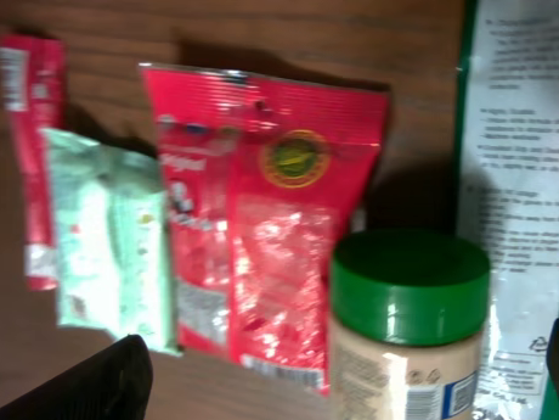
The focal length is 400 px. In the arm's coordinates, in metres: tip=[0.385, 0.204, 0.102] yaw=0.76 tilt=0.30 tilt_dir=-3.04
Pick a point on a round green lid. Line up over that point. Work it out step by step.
Round green lid: at (408, 273)
Spot straight below the gripper: (373, 281)
Error right in the picture ≈ 0.012 m
Error up in the picture ≈ 0.001 m
Picture right, in the arm's axes = (cos(yaw), sin(yaw)) = (cos(0.76), sin(0.76)) = (0.725, 0.689)
Picture up, in the arm's axes = (-sin(yaw), cos(yaw)) = (-0.689, 0.725)
Move = error right × picture right + error up × picture up = 0.012 × (0.725, 0.689) + 0.001 × (-0.689, 0.725) = (0.008, 0.009) m
Goal = tip + move = (0.385, 0.204) + (0.008, 0.009) = (0.393, 0.213) m
Length of the move = √(0.008² + 0.009²) = 0.012 m
Lined up before the move (within 0.02 m)? 0.012 < 0.02, so yes
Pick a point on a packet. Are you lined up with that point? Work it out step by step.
Packet: at (30, 56)
Spot straight below the gripper: (373, 281)
Error right in the picture ≈ -0.196 m
Error up in the picture ≈ 0.088 m
Picture right, in the arm's axes = (cos(yaw), sin(yaw)) = (cos(0.76), sin(0.76)) = (0.725, 0.689)
Picture up, in the arm's axes = (-sin(yaw), cos(yaw)) = (-0.689, 0.725)
Move = error right × picture right + error up × picture up = -0.196 × (0.725, 0.689) + 0.088 × (-0.689, 0.725) = (-0.203, -0.071) m
Goal = tip + move = (0.385, 0.204) + (-0.203, -0.071) = (0.182, 0.133) m
Length of the move = √((-0.203)² + (-0.071)²) = 0.215 m
Lined up (within 0.02 m)? 0.215 ≥ 0.02, so no
